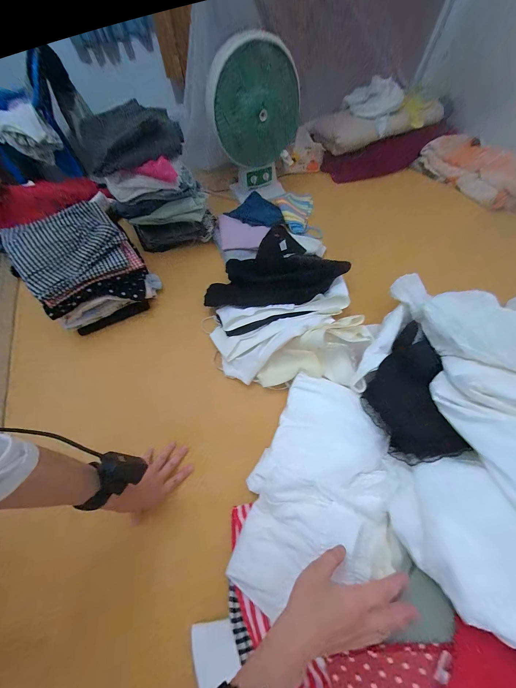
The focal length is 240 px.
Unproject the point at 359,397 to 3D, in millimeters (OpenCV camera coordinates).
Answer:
(204, 109, 493)

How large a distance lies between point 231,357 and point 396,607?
454 mm

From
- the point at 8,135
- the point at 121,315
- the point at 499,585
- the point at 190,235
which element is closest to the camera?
the point at 499,585

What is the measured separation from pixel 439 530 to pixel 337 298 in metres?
0.44

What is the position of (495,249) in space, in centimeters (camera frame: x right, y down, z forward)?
(90.4, -36.0, 93.1)

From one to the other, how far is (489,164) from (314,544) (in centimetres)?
135.6

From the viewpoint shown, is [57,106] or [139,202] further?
[57,106]

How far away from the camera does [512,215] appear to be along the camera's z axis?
0.89 meters

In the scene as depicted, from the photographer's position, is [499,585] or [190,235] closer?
[499,585]

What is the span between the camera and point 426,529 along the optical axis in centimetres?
33.4

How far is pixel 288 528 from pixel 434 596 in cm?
20.1

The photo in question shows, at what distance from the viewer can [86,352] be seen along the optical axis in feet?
3.86

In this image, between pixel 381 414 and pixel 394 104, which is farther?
pixel 394 104

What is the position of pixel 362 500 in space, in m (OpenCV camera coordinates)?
(0.172, 0.258, 0.403)

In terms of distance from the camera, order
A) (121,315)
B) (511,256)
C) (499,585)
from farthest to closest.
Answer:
(511,256) → (121,315) → (499,585)

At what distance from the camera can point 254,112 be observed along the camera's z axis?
0.80m

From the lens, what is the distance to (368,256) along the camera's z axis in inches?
44.18

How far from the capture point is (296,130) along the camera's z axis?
92.5cm

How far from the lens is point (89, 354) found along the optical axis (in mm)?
1181

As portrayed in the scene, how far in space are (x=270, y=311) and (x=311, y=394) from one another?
220mm

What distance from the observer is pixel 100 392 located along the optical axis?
1208 millimetres

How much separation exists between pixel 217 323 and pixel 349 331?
33.9 cm

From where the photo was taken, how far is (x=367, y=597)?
272mm
